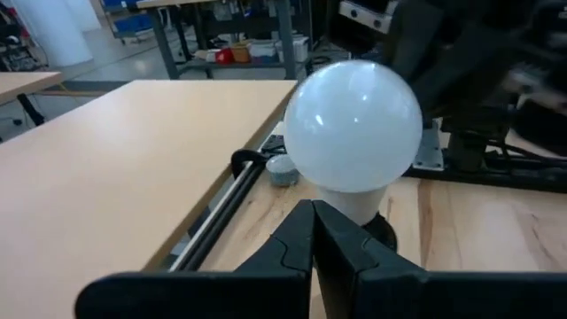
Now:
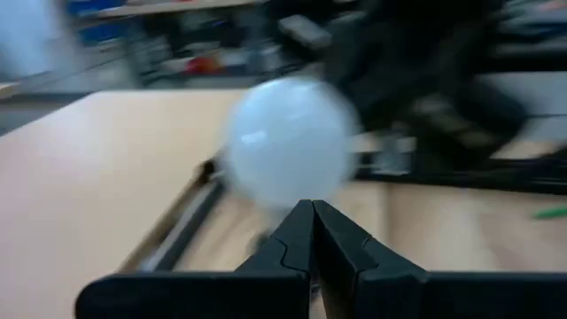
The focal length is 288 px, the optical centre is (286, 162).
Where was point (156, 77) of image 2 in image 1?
[186, 68]
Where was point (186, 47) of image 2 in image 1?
[217, 37]
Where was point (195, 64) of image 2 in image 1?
[224, 55]
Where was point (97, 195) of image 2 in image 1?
[136, 180]
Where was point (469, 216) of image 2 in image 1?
[511, 217]
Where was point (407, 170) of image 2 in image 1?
[441, 167]
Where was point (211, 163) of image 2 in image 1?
[245, 152]
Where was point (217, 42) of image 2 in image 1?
[246, 33]
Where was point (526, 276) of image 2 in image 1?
on the gripper
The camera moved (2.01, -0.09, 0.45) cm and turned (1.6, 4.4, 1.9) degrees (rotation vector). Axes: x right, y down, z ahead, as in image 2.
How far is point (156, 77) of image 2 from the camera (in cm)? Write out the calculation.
Same point in image 1: (186, 68)
Lens distortion: small
Corrected for the turn = (186, 68) rotated by (-1.6, -4.4, -1.9) degrees = (158, 78)
Disparity in x = 158 - 156 = 2 px, too small to triangulate
Depth by eye: about 277.6 cm
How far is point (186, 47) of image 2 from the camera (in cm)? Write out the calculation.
Same point in image 1: (217, 37)
Lens distortion: small
Corrected for the turn = (217, 37) rotated by (-1.6, -4.4, -1.9) degrees = (190, 47)
Disparity in x = 190 - 186 = 4 px, too small to triangulate
Depth by eye: about 288.5 cm
